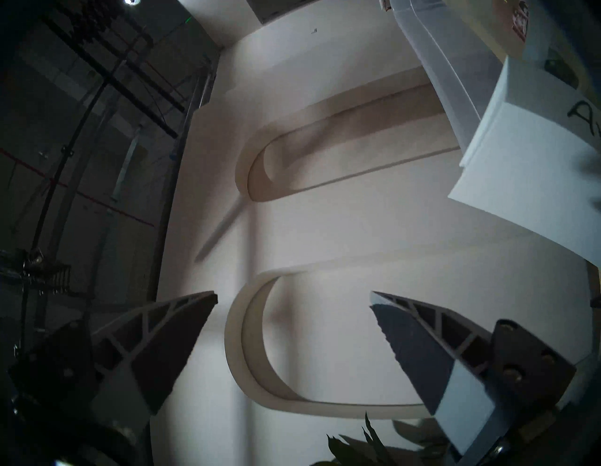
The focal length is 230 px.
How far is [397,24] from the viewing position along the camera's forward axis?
1710mm

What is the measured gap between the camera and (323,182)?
1725 mm

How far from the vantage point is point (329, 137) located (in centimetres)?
183.9

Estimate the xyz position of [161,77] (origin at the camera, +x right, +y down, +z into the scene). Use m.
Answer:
(-2.754, -3.166, 4.096)

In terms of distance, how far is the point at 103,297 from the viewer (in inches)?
115.27

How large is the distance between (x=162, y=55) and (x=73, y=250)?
3.994 metres

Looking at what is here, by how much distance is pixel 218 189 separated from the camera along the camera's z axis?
1958 millimetres

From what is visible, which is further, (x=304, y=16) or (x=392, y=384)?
(x=304, y=16)

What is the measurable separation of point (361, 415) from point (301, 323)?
61.0cm

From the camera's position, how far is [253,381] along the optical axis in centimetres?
138.7

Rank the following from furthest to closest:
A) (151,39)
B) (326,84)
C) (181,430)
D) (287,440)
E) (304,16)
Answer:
(151,39)
(304,16)
(326,84)
(181,430)
(287,440)

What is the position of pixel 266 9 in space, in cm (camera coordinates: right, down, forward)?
(-46.2, -354.9, 306.2)

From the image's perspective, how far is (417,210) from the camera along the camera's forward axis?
117.0 cm

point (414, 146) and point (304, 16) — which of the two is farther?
point (304, 16)

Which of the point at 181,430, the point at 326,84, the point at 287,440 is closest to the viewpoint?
the point at 287,440

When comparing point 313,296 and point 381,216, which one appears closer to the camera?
point 381,216

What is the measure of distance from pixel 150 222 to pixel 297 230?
3.529 metres

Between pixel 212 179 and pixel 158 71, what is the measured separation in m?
4.038

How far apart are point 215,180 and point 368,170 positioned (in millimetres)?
1312

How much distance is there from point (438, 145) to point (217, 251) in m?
1.737

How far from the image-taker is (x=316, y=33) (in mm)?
2460

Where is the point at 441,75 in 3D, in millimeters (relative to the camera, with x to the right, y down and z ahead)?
(233, -250, 312)

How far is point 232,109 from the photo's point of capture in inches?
91.56
